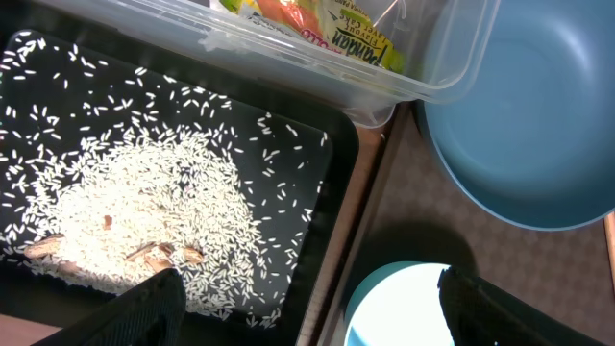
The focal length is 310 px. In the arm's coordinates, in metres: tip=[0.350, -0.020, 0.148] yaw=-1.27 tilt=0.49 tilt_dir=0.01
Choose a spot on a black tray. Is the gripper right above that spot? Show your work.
Black tray: pixel (39, 301)
Going straight down, the gripper lands at: (279, 218)
Error right in the picture ≈ -0.167 m
Error up in the picture ≈ -0.054 m
Picture right, in the arm's axes = (cos(yaw), sin(yaw)) = (cos(-1.27), sin(-1.27)) = (0.296, -0.955)
Picture up, in the arm's axes = (-sin(yaw), cos(yaw)) = (0.955, 0.296)
Move = error right * picture right + error up * picture up = -0.167 * (0.296, -0.955) + (-0.054) * (0.955, 0.296) = (-0.101, 0.144) m
Target = tip + move = (0.350, -0.020) + (-0.101, 0.144) = (0.249, 0.124) m
Length of the move = sqrt((-0.101)^2 + 0.144^2) = 0.176 m
Lined up (within 0.02 m)? 0.176 >= 0.02, so no
